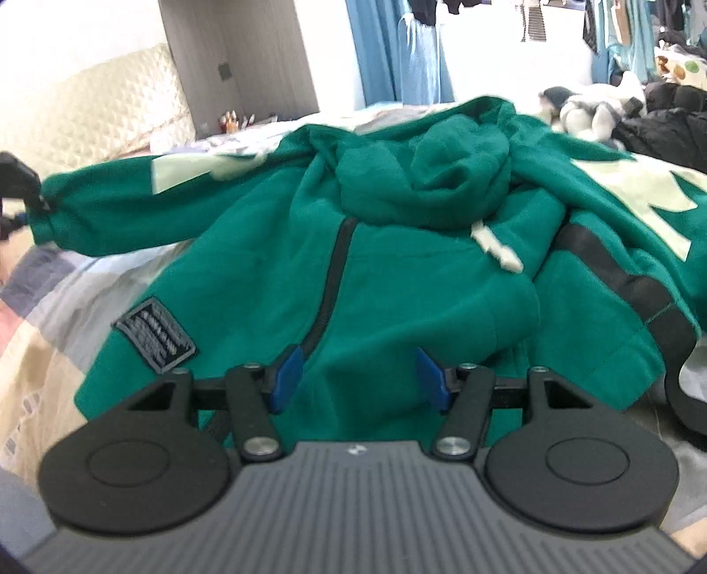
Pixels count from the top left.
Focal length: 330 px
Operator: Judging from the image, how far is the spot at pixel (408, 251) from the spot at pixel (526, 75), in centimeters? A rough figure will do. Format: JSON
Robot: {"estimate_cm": 222}
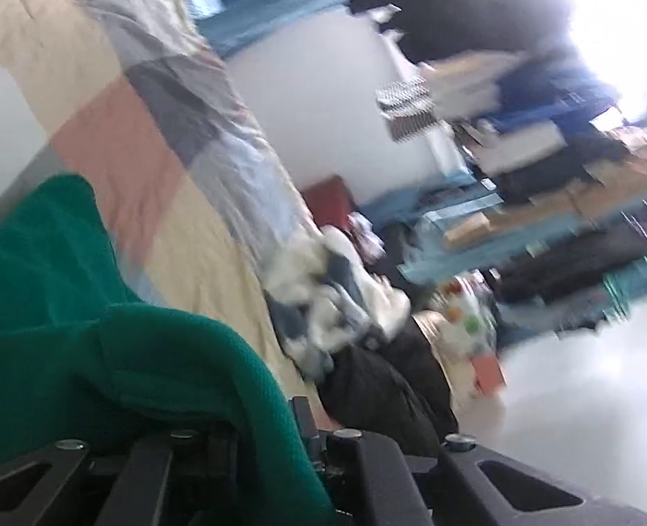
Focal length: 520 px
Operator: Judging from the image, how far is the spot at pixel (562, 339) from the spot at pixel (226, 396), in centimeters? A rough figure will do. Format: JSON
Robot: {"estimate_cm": 284}
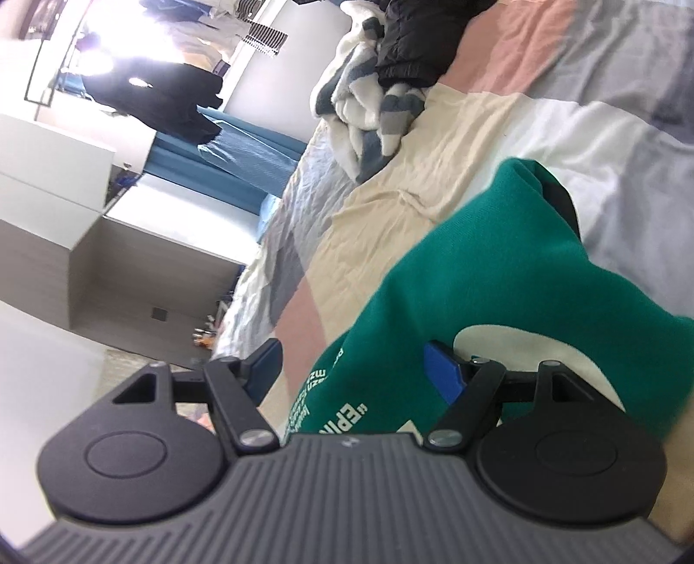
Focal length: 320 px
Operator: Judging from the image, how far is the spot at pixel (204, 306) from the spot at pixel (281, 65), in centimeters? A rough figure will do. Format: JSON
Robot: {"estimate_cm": 165}
